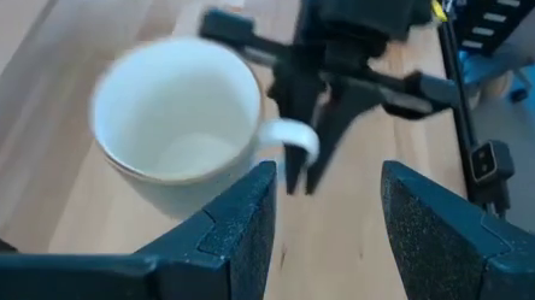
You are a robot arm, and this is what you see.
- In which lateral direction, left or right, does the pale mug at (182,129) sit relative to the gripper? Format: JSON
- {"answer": "left"}
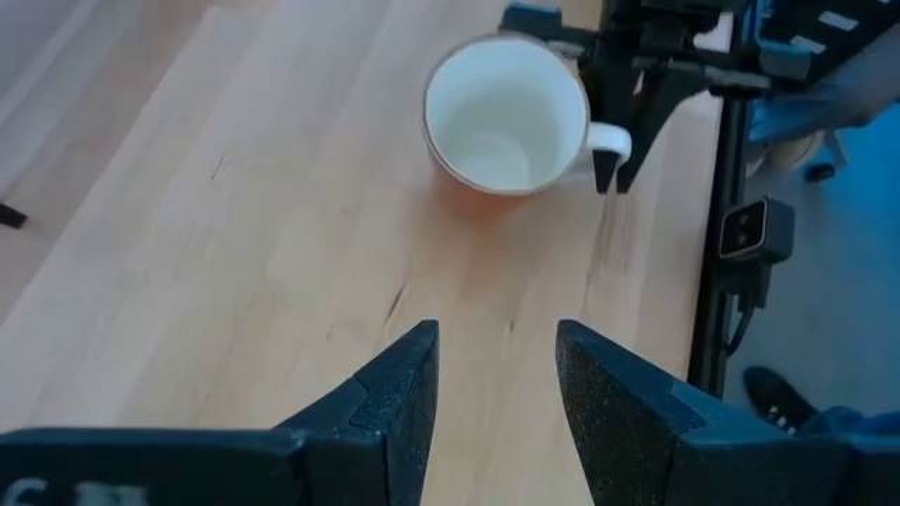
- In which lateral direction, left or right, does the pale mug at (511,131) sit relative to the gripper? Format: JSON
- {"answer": "right"}
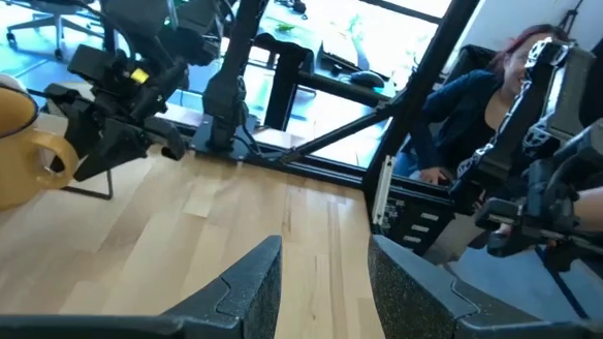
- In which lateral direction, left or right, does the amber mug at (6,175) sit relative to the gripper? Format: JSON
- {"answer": "left"}
